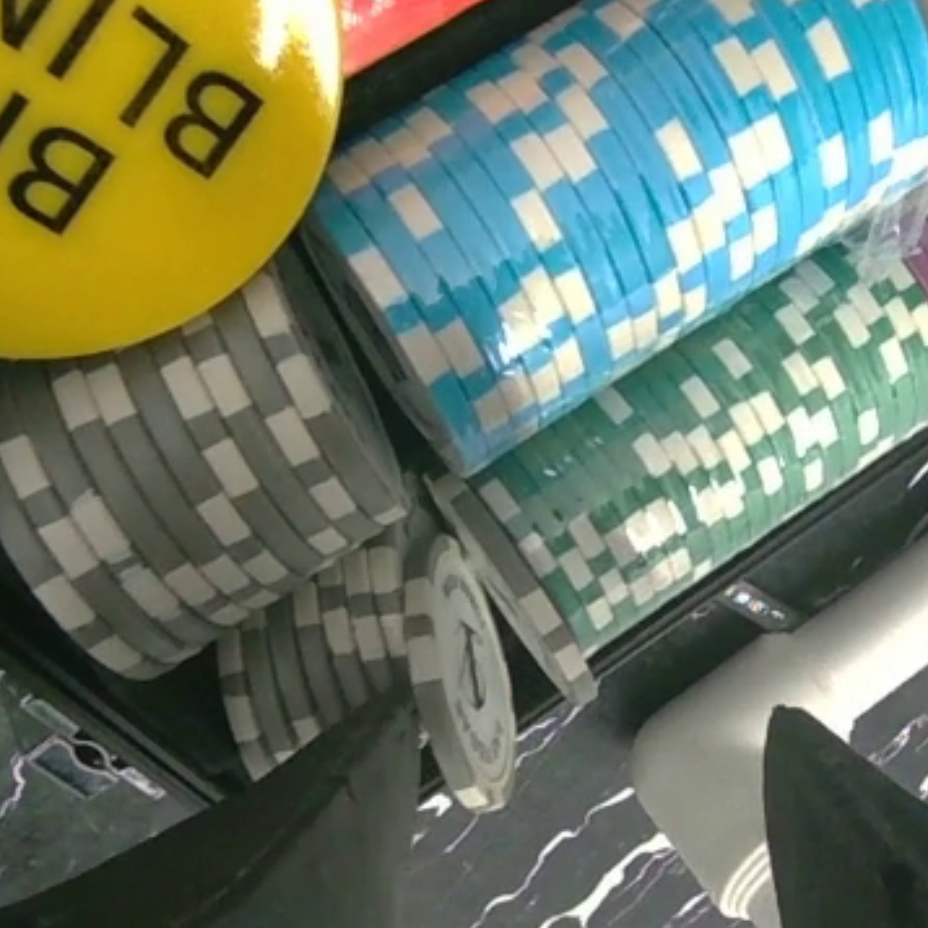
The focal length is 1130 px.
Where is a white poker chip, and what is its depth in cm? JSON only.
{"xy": [456, 651], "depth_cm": 15.1}
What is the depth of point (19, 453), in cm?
10.5
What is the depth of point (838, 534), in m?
0.266
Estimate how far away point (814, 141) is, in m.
0.121
